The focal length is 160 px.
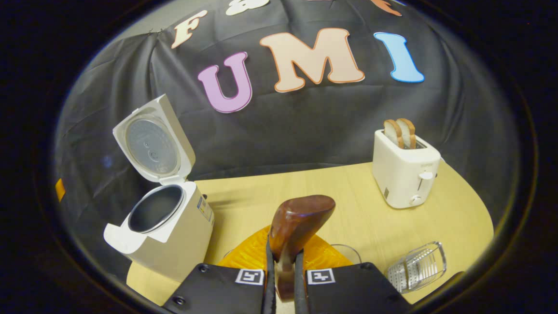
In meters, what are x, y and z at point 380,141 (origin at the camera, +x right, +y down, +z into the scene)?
(0.281, -0.053, 0.365)

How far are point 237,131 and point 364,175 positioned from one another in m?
0.57

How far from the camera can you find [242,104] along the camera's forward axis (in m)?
0.63

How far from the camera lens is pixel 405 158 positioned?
0.791 feet

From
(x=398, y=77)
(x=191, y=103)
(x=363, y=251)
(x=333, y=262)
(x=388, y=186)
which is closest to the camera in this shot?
(x=333, y=262)

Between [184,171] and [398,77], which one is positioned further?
[398,77]

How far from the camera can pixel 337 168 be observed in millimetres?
536

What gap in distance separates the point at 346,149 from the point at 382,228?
424 mm

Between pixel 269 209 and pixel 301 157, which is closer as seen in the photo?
pixel 269 209

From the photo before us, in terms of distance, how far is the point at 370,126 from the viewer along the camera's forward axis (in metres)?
0.54

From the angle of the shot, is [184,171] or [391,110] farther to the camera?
[391,110]

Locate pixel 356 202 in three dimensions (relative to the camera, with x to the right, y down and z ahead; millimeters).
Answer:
(207, 137, 364)

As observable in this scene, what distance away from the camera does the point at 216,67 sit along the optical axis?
0.57 meters

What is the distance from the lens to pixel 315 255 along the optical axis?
0.09 metres

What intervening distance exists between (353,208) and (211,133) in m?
0.72

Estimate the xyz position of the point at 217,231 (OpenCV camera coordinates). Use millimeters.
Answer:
(-177, 235, 370)

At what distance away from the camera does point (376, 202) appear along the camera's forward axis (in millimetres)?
338

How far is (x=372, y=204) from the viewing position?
1.113 ft

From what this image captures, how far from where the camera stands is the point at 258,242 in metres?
0.10

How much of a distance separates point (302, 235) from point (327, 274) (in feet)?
0.10

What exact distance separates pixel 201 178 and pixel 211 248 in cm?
58.0

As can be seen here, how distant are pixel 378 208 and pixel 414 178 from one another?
0.14 meters

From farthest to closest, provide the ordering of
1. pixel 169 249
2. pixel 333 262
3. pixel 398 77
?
pixel 398 77
pixel 169 249
pixel 333 262
